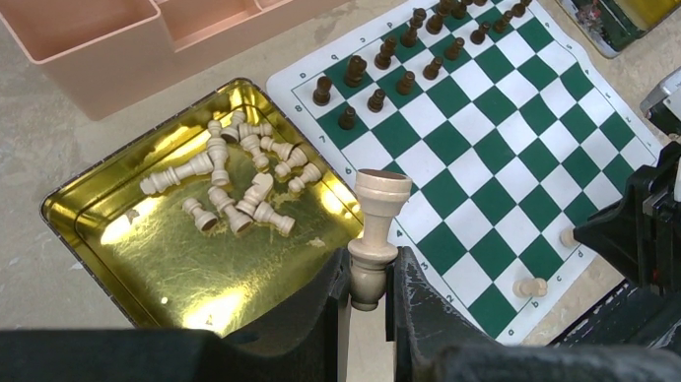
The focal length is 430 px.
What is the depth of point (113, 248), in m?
0.32
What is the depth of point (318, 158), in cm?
33.7
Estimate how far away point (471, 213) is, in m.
0.41
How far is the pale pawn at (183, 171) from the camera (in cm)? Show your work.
Real size ≈ 5.4 cm
Edge pixels: (142, 189), (210, 160)
Size in pixels = √((210 - 142)² + (189 - 160)²) = 74 px
Distance = focal length · real size / size in pixels = 430 · 5.4 / 74 = 31.4 cm
